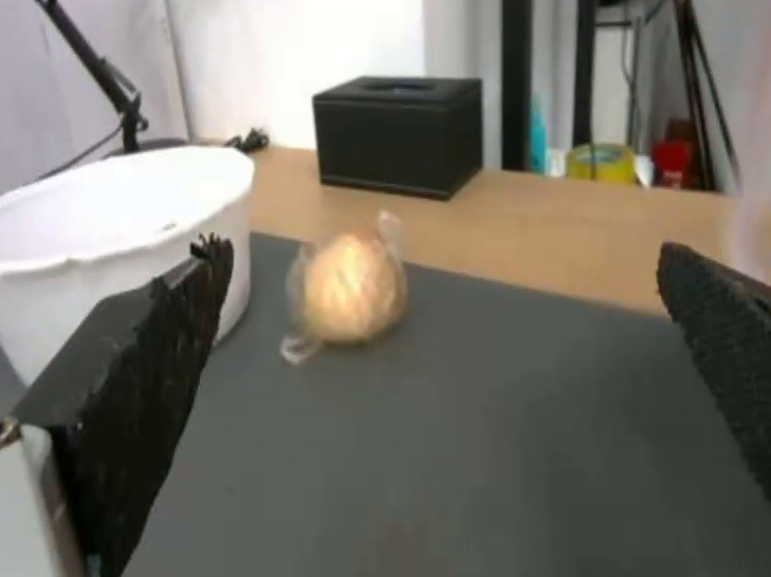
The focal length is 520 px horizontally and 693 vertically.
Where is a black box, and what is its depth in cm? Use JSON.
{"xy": [393, 134], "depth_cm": 64.2}
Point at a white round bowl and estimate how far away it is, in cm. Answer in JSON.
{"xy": [118, 227], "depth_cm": 51.9}
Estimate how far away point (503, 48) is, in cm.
80.4
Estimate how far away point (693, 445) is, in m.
0.307
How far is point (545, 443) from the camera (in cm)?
32.0
